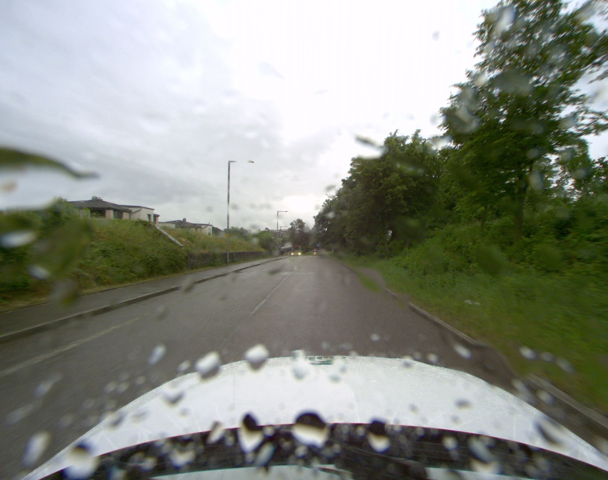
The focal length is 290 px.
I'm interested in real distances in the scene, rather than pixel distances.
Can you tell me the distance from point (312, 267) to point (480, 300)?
14.2 metres

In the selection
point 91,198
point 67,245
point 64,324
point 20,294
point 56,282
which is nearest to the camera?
point 64,324

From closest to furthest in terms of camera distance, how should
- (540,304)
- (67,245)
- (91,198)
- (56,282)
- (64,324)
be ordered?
(540,304), (64,324), (56,282), (67,245), (91,198)

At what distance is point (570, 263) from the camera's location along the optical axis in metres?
5.62

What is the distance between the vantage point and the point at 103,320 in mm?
6276

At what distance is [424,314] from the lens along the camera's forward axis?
594 centimetres

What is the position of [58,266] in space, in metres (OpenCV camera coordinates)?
(-7.09, 0.76, 8.87)

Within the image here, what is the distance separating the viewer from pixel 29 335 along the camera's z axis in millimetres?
5361

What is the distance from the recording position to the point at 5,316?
6.59 meters

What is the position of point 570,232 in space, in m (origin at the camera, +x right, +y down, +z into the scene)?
(6.88, -0.19, 7.19)

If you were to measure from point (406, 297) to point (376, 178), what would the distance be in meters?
14.0

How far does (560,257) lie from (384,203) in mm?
13177

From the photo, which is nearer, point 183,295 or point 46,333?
point 46,333

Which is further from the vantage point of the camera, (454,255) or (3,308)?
(454,255)

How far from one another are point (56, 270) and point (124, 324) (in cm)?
434

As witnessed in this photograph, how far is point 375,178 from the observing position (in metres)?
19.0

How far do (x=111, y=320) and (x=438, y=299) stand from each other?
7.09 meters

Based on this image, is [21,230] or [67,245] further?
[67,245]

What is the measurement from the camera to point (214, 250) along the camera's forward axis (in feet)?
70.2

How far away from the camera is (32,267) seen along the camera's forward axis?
811 cm

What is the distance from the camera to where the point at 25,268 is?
25.4 feet

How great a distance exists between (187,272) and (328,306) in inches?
433

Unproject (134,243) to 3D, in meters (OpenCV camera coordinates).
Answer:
(-7.41, 0.16, 13.26)
